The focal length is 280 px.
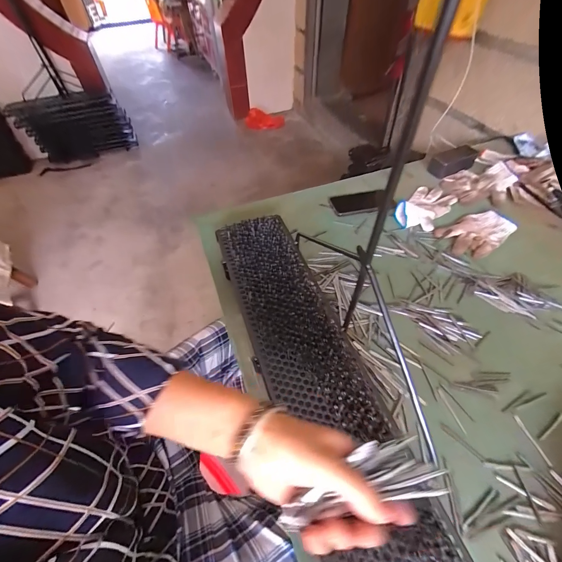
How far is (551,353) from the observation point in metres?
0.496

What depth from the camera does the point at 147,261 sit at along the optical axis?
1571 mm

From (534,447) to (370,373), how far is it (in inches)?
9.41

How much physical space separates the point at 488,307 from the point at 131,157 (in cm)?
260.0

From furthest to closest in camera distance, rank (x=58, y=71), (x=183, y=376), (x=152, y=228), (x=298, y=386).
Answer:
(x=58, y=71), (x=152, y=228), (x=298, y=386), (x=183, y=376)

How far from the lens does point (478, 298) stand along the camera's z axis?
560mm

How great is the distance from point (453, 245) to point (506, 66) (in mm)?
1033

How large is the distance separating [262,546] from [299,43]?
2575 millimetres

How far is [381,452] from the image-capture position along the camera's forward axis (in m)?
0.231

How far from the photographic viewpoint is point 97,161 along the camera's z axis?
2.242 m

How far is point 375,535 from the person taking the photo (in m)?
0.204

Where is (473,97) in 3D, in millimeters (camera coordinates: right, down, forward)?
(833, -797, 1224)

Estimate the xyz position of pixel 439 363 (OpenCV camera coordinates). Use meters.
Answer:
(0.273, 0.143, 0.487)

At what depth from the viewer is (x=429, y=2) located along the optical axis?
102.0cm

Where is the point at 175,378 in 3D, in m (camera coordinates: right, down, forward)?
(-0.102, 0.093, 0.272)

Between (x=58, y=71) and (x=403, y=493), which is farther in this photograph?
(x=58, y=71)

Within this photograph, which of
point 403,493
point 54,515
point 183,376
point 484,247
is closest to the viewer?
point 54,515

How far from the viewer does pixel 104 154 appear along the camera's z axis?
224.4 cm

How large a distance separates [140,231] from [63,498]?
182.1cm

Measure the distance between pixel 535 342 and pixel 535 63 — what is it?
126.6 centimetres

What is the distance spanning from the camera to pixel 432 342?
1.676 feet

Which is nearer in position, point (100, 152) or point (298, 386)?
point (298, 386)
